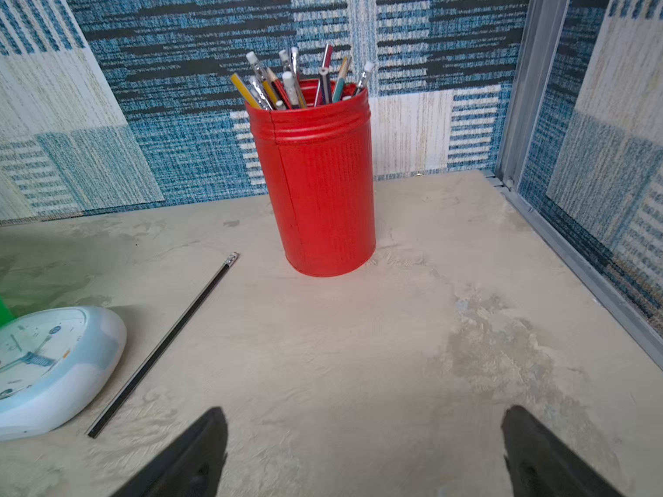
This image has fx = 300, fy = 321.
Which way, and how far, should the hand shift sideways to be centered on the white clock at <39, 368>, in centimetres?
left: 24.1 centimetres
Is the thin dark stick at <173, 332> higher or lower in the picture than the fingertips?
higher
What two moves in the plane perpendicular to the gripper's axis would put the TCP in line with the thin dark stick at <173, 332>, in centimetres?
left: 17.6 centimetres / down: 8.7 centimetres
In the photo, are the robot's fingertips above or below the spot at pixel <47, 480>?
above
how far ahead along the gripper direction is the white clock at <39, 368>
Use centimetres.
9.6 centimetres
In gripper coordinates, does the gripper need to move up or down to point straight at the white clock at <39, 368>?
down
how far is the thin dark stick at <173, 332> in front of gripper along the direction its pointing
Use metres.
0.148 metres
